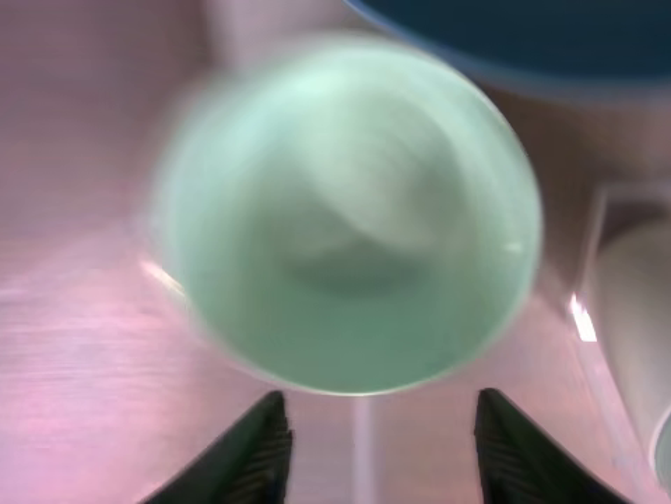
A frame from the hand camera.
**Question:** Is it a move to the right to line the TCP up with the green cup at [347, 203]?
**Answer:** no

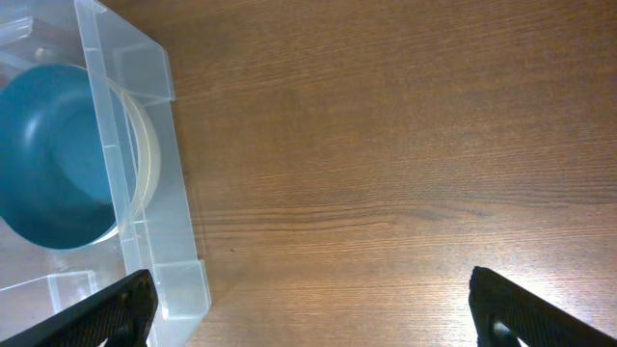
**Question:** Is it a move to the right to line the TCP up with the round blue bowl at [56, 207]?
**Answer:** no

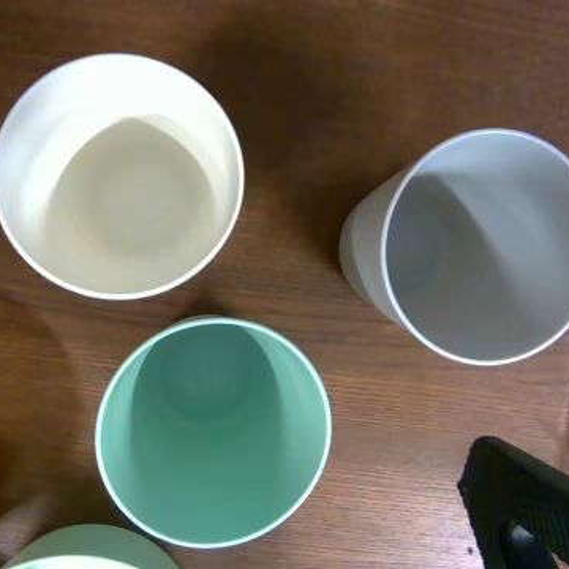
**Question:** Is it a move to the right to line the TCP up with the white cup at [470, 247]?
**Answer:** yes

